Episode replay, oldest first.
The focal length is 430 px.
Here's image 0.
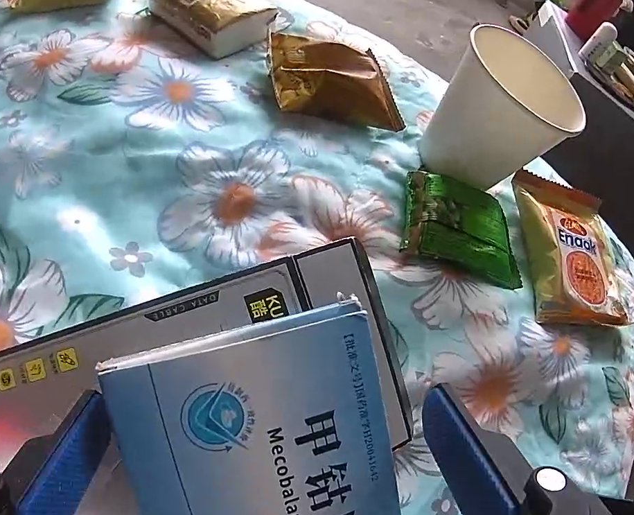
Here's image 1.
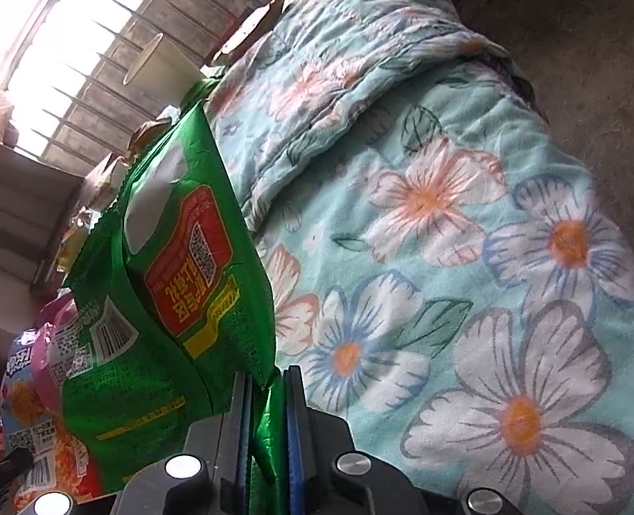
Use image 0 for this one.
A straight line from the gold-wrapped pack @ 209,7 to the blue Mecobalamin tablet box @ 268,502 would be 26 cm long.
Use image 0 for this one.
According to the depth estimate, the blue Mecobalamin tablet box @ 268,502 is 9 cm from the camera.
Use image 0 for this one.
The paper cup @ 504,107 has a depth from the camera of 18 cm.
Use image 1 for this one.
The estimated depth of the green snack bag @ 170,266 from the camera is 13 cm.
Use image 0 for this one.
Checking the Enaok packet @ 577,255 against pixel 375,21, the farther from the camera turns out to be pixel 375,21.
